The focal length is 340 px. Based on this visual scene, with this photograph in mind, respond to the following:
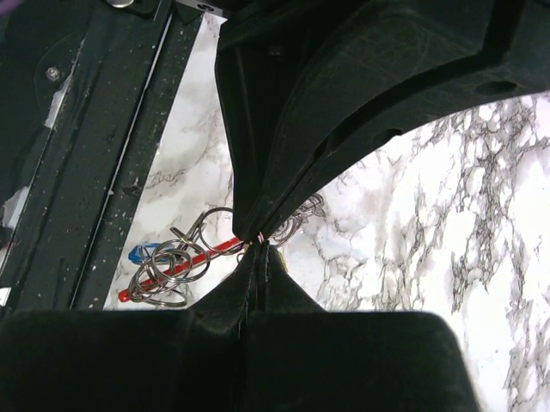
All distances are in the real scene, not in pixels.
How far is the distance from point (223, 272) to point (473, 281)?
0.305 m

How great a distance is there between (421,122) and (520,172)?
0.443m

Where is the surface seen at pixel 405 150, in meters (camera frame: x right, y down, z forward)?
(0.151, -0.067, 0.397)

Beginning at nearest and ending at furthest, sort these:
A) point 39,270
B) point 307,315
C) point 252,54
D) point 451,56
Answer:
point 307,315, point 451,56, point 252,54, point 39,270

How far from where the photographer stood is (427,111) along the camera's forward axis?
85mm

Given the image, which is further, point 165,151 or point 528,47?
point 165,151

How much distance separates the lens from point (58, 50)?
1.022 feet

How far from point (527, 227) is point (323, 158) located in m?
0.454

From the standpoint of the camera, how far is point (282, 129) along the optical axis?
3.65 inches

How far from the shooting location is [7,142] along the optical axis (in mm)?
298

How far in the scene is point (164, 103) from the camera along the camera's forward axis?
338 mm

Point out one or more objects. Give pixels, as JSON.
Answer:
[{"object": "blue key", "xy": [147, 251]}]

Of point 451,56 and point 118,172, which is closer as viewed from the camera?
point 451,56

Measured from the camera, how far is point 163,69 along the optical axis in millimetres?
339

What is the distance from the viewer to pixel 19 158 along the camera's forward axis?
300 millimetres

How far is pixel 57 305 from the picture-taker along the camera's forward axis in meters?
0.306

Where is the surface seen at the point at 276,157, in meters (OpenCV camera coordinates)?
(0.000, -0.015, 0.104)

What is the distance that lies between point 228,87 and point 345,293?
29.3 centimetres
